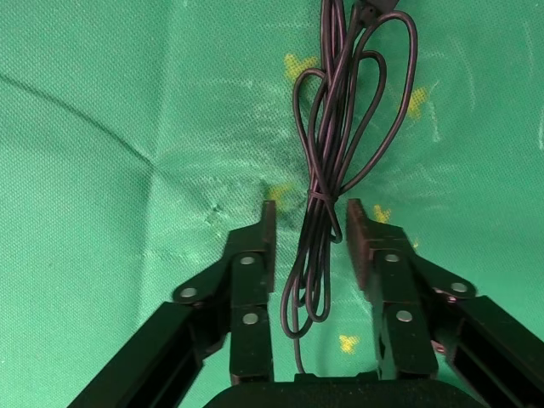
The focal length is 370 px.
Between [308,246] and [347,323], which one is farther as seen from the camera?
[347,323]

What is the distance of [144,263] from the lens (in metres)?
0.184

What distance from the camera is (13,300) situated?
187 millimetres

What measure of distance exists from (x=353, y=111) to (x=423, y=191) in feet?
0.191

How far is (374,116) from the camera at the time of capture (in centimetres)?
16.9

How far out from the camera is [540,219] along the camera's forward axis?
7.41 inches

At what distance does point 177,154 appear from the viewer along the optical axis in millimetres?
168

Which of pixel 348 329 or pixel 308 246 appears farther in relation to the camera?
pixel 348 329

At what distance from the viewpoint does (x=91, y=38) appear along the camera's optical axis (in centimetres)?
15.4

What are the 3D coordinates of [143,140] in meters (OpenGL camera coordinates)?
(-0.057, 0.028, -0.167)

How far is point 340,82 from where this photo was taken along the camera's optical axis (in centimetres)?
14.7

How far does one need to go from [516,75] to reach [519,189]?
2.24 inches

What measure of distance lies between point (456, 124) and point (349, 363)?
0.465 feet

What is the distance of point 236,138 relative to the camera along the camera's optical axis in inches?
6.52

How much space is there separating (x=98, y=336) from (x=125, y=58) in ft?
0.452

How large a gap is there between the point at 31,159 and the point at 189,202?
70mm

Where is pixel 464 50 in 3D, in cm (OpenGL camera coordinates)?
(8.6, 6.9, -16.2)

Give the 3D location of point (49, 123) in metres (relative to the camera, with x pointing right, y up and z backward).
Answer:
(-0.096, 0.035, -0.164)

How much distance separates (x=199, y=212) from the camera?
0.176 m

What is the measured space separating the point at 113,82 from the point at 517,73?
180 millimetres
